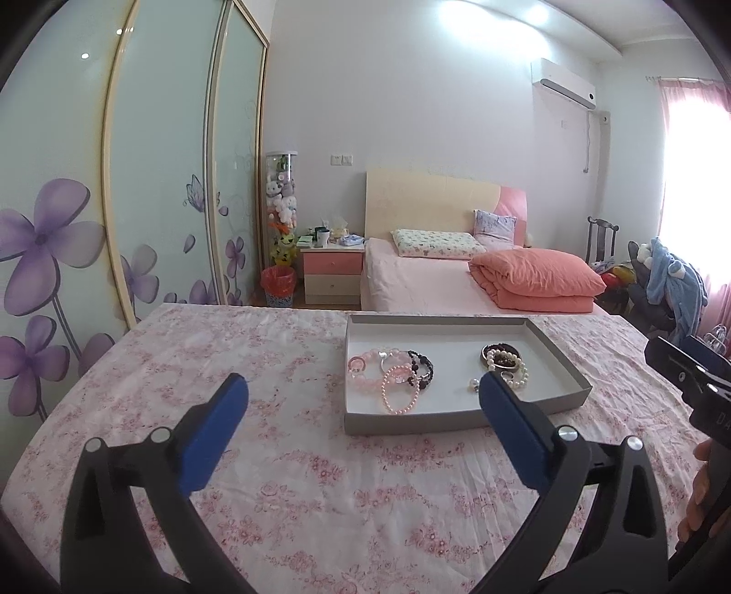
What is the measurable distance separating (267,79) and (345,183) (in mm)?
1198

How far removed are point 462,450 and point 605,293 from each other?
7.958ft

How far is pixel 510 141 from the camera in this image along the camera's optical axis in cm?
202.7

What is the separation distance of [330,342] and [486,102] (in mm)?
2583

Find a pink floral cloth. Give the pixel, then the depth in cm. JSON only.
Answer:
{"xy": [319, 494], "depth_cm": 20.0}

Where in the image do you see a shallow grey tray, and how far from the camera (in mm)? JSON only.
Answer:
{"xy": [462, 418], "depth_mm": 261}

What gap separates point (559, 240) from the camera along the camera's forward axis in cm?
243.4

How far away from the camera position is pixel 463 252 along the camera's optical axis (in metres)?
1.873

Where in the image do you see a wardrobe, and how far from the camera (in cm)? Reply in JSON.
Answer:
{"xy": [136, 182], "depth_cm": 71.0}

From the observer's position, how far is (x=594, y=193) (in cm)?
221.9

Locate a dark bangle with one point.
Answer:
(500, 353)

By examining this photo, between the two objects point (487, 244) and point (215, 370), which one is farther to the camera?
point (487, 244)

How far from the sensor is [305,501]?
0.192 meters

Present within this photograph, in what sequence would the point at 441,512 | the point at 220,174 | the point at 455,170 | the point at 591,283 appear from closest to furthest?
1. the point at 441,512
2. the point at 591,283
3. the point at 220,174
4. the point at 455,170

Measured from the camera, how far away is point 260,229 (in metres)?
2.220

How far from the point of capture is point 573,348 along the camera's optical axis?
0.413 metres

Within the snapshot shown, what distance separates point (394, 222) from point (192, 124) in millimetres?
1654

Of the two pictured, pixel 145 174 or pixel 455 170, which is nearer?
pixel 145 174

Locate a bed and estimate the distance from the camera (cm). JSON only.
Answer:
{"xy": [457, 279], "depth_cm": 158.2}

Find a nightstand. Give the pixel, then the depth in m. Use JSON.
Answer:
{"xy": [331, 274], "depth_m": 2.076}

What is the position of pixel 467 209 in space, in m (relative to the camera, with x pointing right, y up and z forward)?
(0.878, 0.759, 2.197)

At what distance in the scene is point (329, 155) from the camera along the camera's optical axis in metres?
2.049

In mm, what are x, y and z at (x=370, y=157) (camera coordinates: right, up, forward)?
(47, 1140, 2076)
